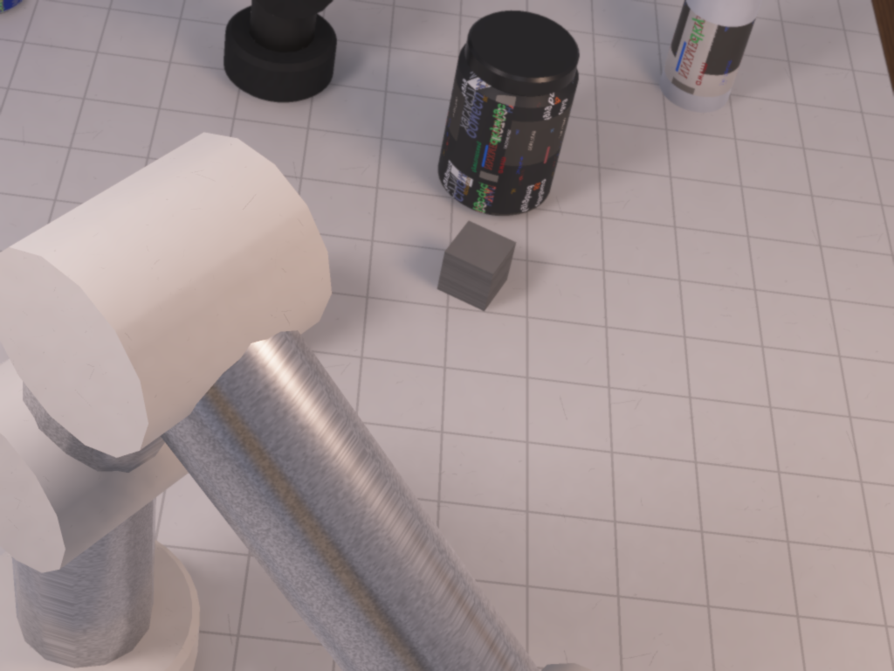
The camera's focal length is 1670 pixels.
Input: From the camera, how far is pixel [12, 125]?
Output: 1.131 meters.
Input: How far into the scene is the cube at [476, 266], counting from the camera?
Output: 1.055 meters.
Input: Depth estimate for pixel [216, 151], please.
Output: 0.624 meters.
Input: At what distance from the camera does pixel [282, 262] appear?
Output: 0.616 meters.
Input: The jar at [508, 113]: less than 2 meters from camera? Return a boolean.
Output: True
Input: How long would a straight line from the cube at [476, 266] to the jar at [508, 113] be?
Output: 0.101 meters.
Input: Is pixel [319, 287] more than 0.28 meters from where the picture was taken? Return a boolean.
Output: True
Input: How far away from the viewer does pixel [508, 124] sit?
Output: 1.073 meters.
